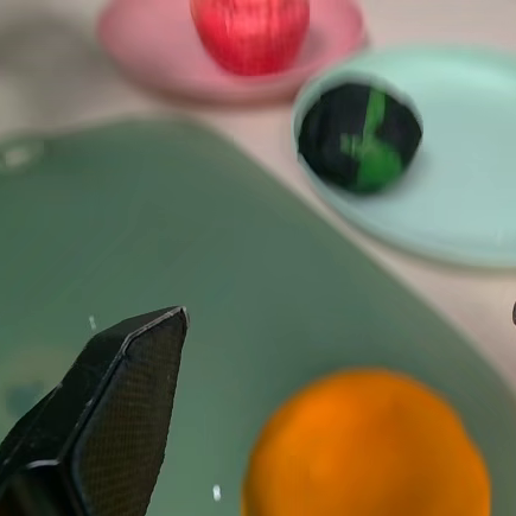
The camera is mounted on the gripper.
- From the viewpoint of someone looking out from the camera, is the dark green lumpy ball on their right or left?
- Right
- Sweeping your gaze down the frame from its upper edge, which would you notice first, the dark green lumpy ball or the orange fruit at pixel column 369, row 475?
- The dark green lumpy ball
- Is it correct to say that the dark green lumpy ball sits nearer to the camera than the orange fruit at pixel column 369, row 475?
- No
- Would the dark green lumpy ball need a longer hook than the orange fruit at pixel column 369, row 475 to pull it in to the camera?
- Yes
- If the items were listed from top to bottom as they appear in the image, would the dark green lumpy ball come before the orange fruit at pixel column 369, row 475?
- Yes
